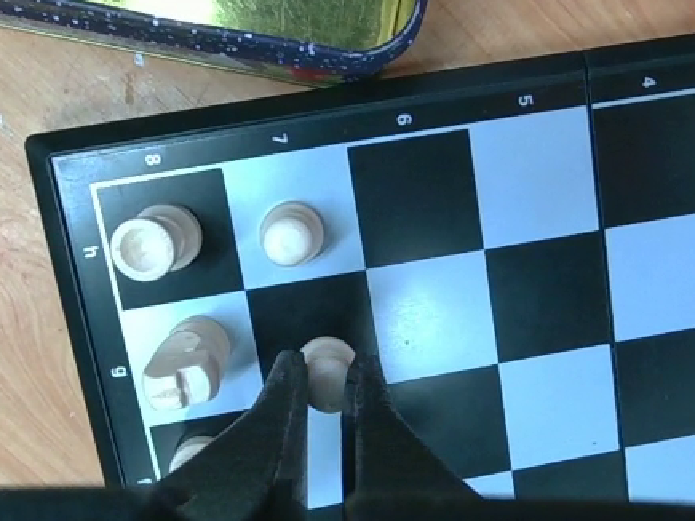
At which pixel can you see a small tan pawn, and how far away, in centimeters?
(331, 361), 13.5 centimeters

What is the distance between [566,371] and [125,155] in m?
0.129

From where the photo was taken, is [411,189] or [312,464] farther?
[411,189]

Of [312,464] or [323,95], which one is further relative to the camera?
[323,95]

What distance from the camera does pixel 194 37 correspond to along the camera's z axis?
137mm

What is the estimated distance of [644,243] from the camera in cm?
18.4

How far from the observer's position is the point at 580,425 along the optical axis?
19.0cm

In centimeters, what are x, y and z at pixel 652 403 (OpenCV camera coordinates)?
(8.6, 4.0, 19.0)

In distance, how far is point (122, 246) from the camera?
0.145m

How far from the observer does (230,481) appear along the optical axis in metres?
0.079

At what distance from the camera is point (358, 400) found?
110 mm

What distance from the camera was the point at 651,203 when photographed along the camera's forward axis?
0.598 ft

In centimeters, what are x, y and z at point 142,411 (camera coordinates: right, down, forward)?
(-5.4, 4.0, 18.1)

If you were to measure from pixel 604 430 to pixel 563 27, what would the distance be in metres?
0.113

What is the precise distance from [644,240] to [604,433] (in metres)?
0.055

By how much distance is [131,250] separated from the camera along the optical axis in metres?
0.146

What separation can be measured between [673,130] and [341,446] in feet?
0.452
